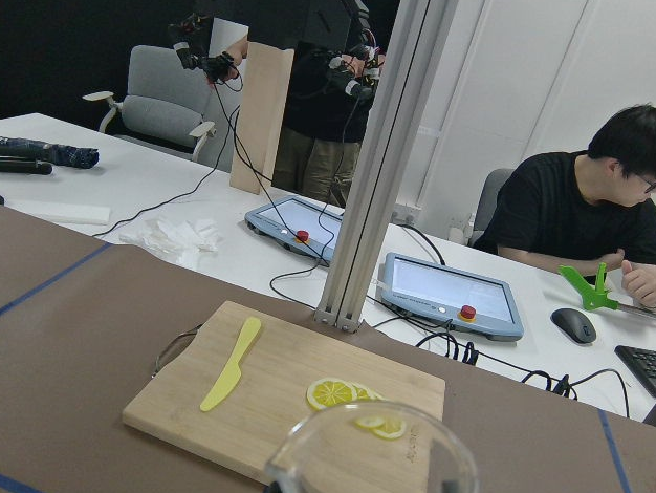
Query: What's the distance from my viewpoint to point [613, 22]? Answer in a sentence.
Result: From the lens, point [613, 22] is about 82.4 inches away.
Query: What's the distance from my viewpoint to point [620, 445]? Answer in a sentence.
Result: From the lens, point [620, 445] is about 25.4 inches away.
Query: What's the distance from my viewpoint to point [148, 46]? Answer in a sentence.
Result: From the lens, point [148, 46] is about 93.2 inches away.
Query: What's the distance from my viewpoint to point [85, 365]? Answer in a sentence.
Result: From the lens, point [85, 365] is about 22.3 inches away.
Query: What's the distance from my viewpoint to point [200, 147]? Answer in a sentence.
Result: From the lens, point [200, 147] is about 92.3 inches away.
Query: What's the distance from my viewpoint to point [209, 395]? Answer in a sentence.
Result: From the lens, point [209, 395] is about 21.3 inches away.
